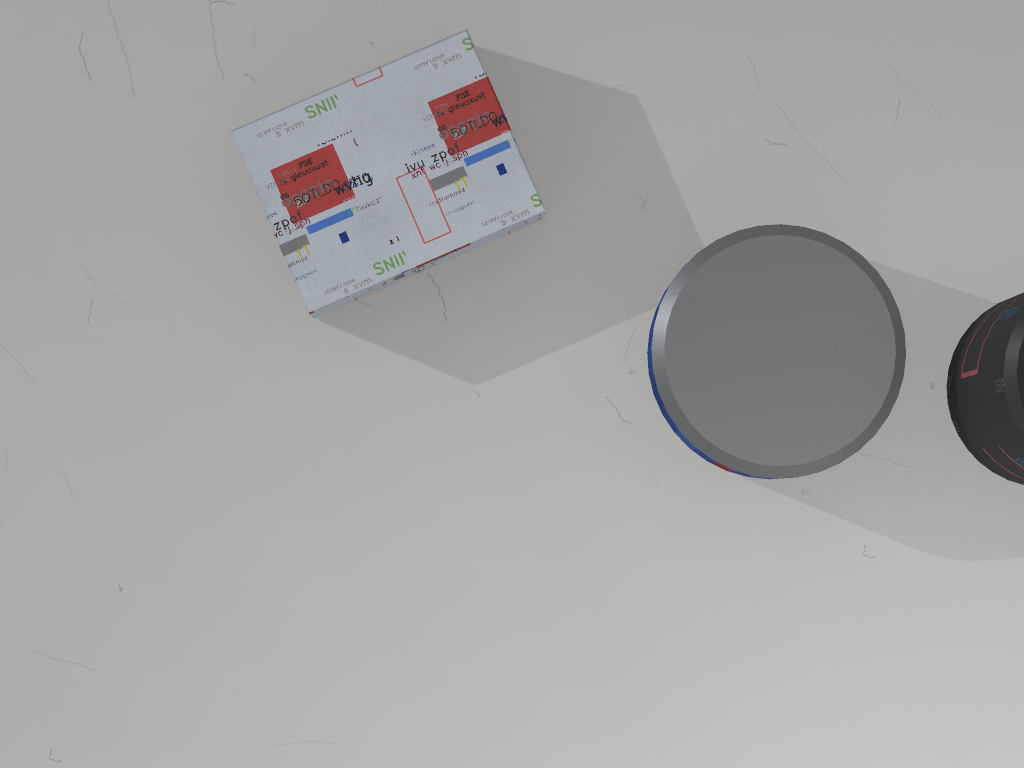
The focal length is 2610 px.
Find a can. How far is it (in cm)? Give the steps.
Location: (776, 352)
Endpoints: (686, 444), (867, 262)
Span in pixels = sqrt((867 - 686)**2 + (444 - 262)**2) = 257 px
Actual span ~ 8.6 cm
Depth = focal length * actual span / span in pixels = 2610 * 8.6 / 257 = 87.3 cm
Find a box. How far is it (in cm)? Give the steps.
Location: (389, 174)
Endpoints: (270, 225), (507, 123)
Span in pixels = sqrt((507 - 270)**2 + (225 - 123)**2) = 258 px
Actual span ~ 8.7 cm
Depth = focal length * actual span / span in pixels = 2610 * 8.7 / 258 = 88.0 cm
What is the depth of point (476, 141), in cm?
87.5
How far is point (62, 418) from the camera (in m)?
0.90
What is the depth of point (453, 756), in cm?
89.5
